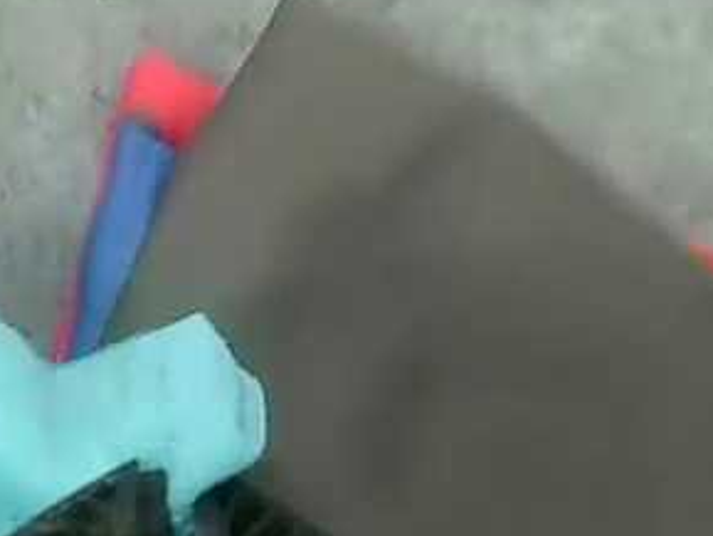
Need depth of the spot at (425, 428) from the camera. In cm, please. Return JSON.
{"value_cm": 23.8}
Could you estimate how far the spot at (415, 342) is from the camera in cm? Return JSON.
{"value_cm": 24.0}
Is the spot at (257, 179) less than 40cm out from the lens? Return JSON.
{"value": true}
Tell me if the spot at (331, 319) is nearer to the camera than 10cm. Return JSON.
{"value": false}
The spot at (257, 179) is how far from the spot at (447, 401) in cm? Return JSON.
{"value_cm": 6.2}
How far off is the spot at (53, 154) from whoever took this picture in cm? Return JSON.
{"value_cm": 26.1}
what depth is the spot at (447, 401) at
In cm, please. Return JSON.
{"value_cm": 24.1}
How far off is the spot at (640, 154) from whoever took this picture in cm? Return JSON.
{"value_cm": 31.2}
